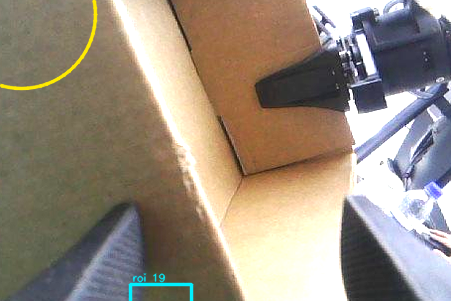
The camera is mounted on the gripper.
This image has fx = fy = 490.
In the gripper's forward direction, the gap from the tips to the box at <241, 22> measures 24cm.
